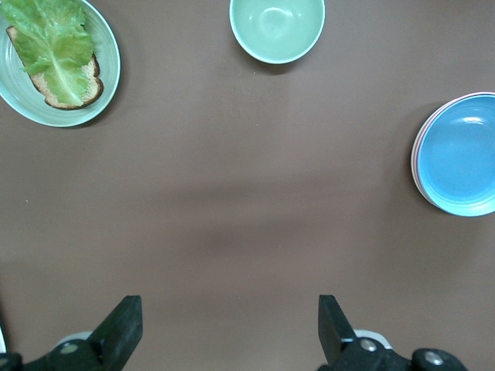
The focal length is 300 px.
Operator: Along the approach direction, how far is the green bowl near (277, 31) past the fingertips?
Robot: 0.321 metres
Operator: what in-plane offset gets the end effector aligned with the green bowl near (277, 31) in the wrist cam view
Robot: 0.052 metres to the right and 0.279 metres up
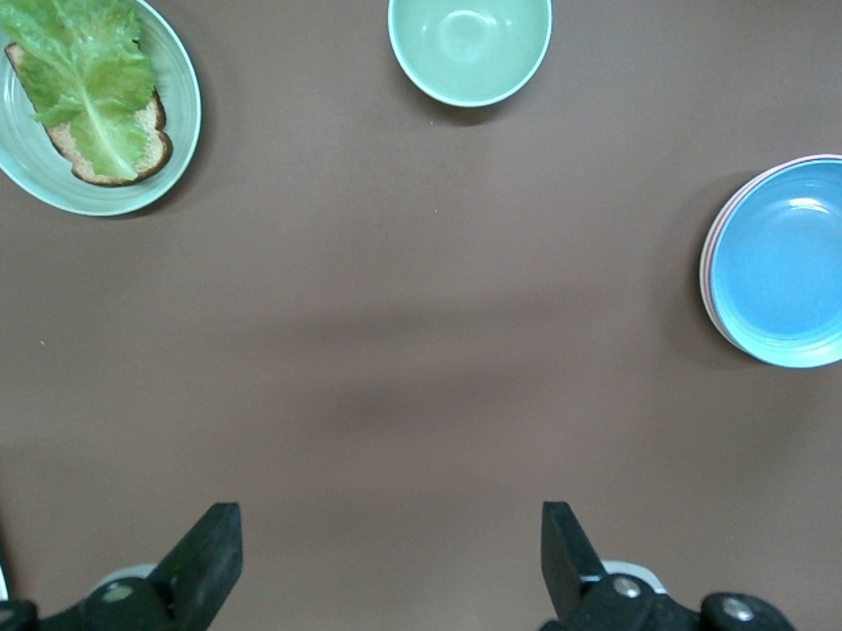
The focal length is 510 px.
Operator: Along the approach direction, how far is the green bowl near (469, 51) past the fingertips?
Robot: 0.317 metres
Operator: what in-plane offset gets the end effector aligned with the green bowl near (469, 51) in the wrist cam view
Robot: 0.049 metres to the right and 0.278 metres up
